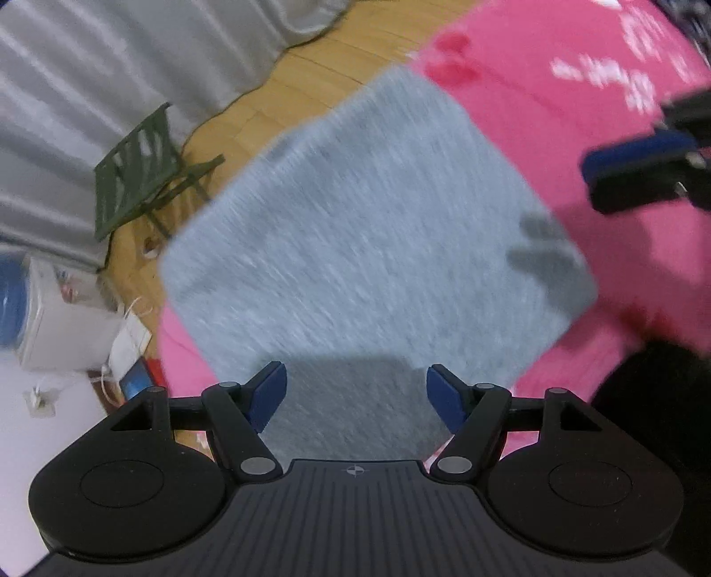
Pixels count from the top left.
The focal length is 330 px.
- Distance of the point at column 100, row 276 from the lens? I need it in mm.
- 930 mm
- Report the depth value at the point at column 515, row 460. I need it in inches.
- 2 in
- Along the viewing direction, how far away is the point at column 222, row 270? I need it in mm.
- 177 mm
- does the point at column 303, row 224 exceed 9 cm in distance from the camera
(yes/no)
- Yes
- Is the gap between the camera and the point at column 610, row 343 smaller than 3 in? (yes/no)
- No
